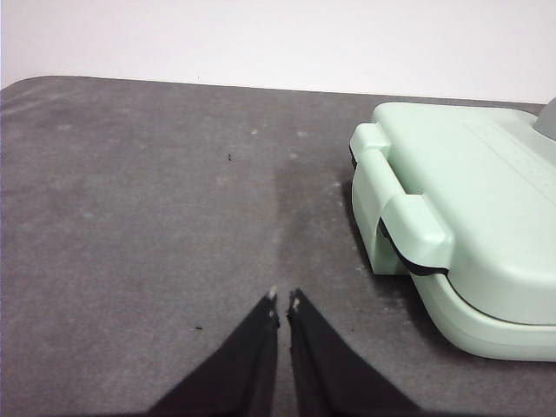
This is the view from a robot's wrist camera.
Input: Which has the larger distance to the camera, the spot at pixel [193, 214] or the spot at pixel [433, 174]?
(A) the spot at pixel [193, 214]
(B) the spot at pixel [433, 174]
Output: A
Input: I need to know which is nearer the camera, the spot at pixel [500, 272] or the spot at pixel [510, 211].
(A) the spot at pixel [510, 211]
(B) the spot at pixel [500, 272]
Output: B
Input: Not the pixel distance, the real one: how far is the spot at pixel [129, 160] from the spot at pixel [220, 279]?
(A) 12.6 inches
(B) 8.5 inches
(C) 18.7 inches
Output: B
